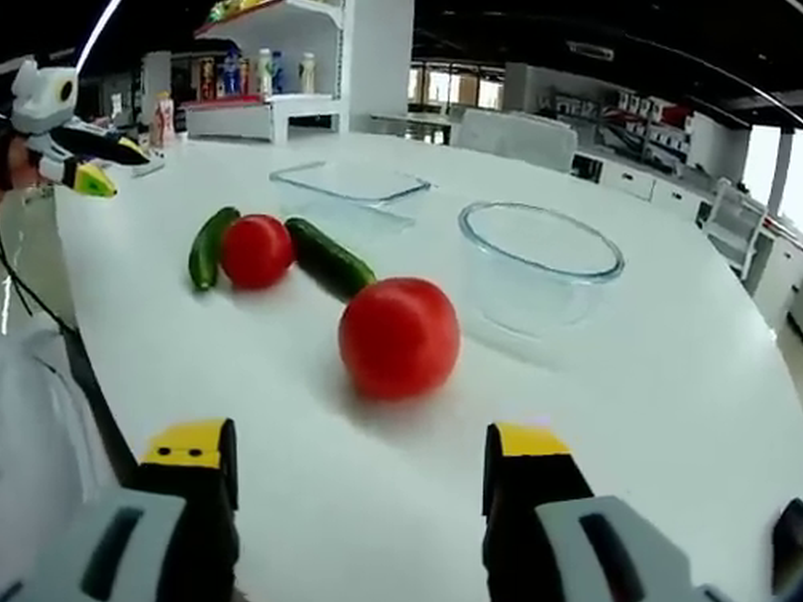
depth of the cucumber at pixel (330, 258)
Measure in metres.
About 0.309 m from the camera.
depth of the smaller-looking tomato at pixel (256, 250)
Measure in metres.
About 0.283 m from the camera.
depth of the big tomato at pixel (399, 338)
Measure in metres.
About 0.172 m from the camera.
Is the big tomato at pixel (399, 338) more than 0.04 m wide, edge to edge?
Yep.
